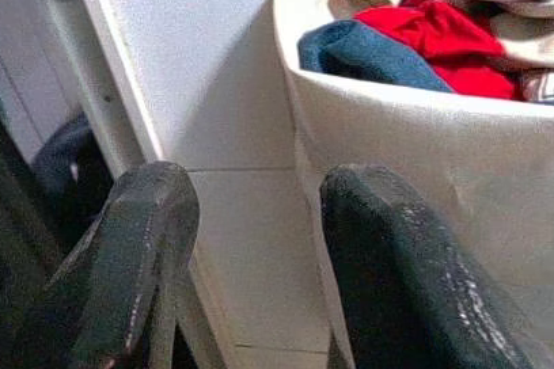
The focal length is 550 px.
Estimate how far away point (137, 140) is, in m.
0.493
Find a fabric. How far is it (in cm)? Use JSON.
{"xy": [456, 44], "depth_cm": 35.7}
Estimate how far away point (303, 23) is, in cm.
35.1
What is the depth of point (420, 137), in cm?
22.6
